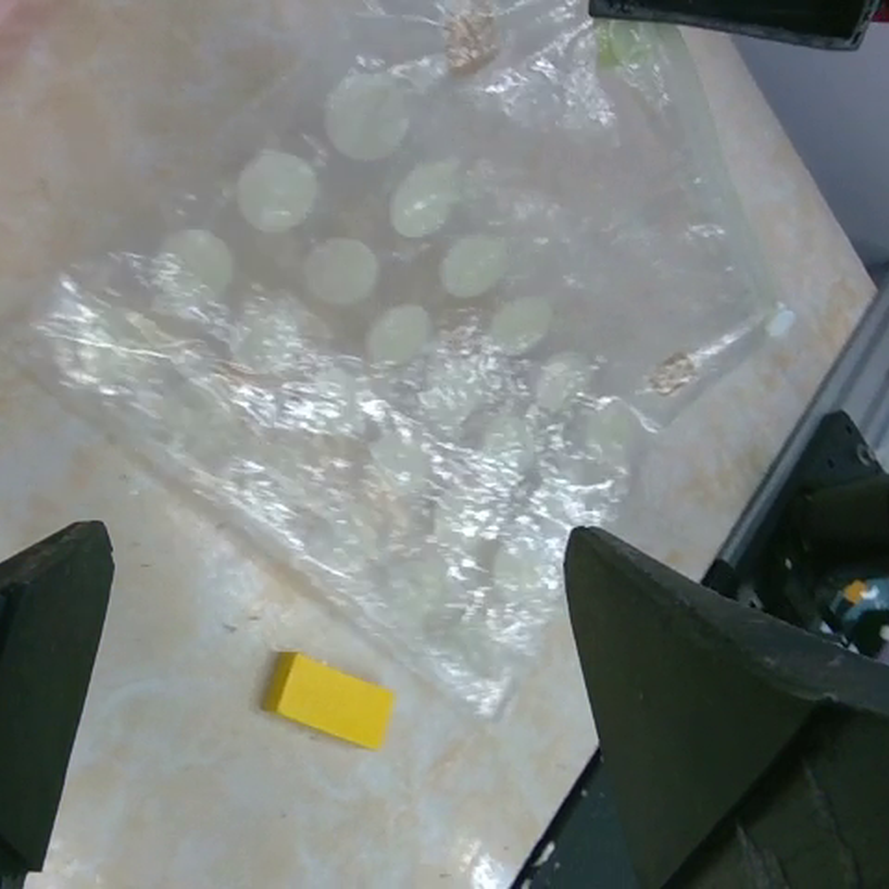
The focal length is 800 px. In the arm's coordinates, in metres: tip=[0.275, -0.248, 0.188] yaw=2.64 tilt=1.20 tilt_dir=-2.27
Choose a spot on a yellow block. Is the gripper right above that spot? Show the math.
Yellow block: pixel (330, 699)
Going straight down, the gripper lands at: (113, 612)
Offset right in the picture ≈ 0.088 m
Offset up in the picture ≈ -0.031 m
Picture right, in the arm's axes = (cos(yaw), sin(yaw)) = (cos(2.64), sin(2.64)) = (-0.877, 0.481)
Picture up, in the arm's axes = (-sin(yaw), cos(yaw)) = (-0.481, -0.877)
Move = offset right * picture right + offset up * picture up = 0.088 * (-0.877, 0.481) + (-0.031) * (-0.481, -0.877) = (-0.062, 0.070) m
New position = tip + move = (0.275, -0.248) + (-0.062, 0.070) = (0.213, -0.178) m
Length of the move = sqrt((-0.062)^2 + 0.070^2) = 0.094 m
Lined up (within 0.02 m)? 0.094 >= 0.02, so no
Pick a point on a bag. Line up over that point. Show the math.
Bag: pixel (404, 371)
Going straight down, the gripper lands at: (113, 612)
Offset right in the picture ≈ 0.130 m
Offset up in the picture ≈ 0.119 m
Picture right, in the arm's axes = (cos(yaw), sin(yaw)) = (cos(2.64), sin(2.64)) = (-0.877, 0.481)
Picture up, in the arm's axes = (-sin(yaw), cos(yaw)) = (-0.481, -0.877)
Move = offset right * picture right + offset up * picture up = 0.130 * (-0.877, 0.481) + 0.119 * (-0.481, -0.877) = (-0.171, -0.042) m
New position = tip + move = (0.275, -0.248) + (-0.171, -0.042) = (0.104, -0.290) m
Length of the move = sqrt((-0.171)^2 + (-0.042)^2) = 0.176 m
Lined up before moving (within 0.02 m)? 0.176 >= 0.02, so no
